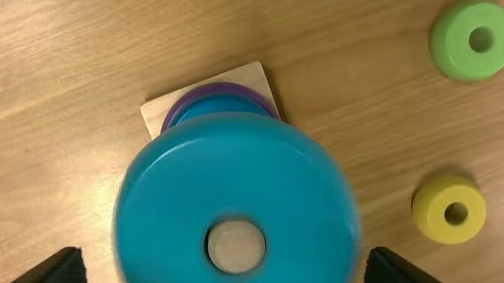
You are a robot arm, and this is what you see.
(1) Measured side to side, is the peg larger than 2.6cm?
(A) No (B) Yes
Solution: A
(2) What's the depth of the peg in this frame?
(A) 42.4cm (B) 87.6cm (C) 20.5cm (D) 9.9cm
Solution: D
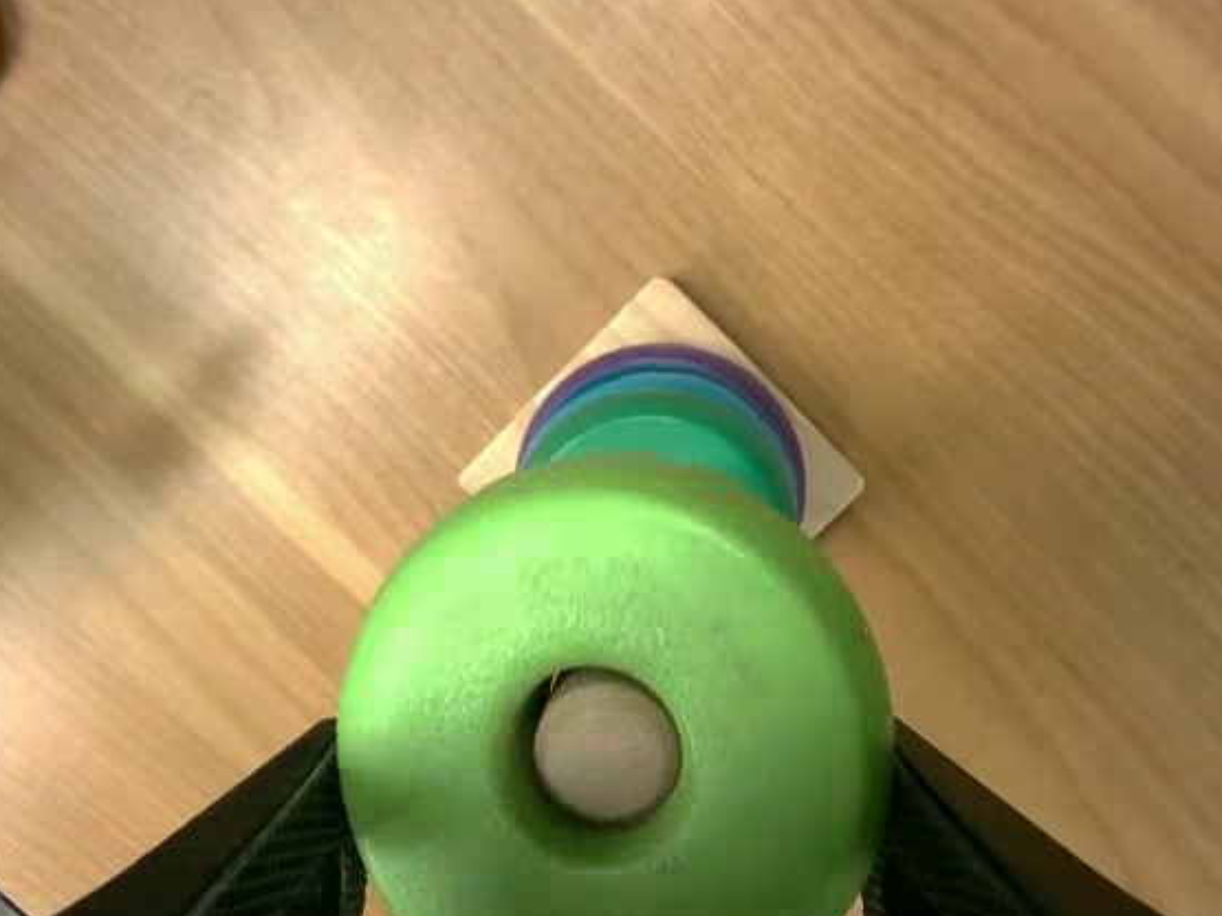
(3) What's the depth of the peg in this frame?
(A) 30.3cm (B) 8.3cm (C) 15.9cm
Solution: B
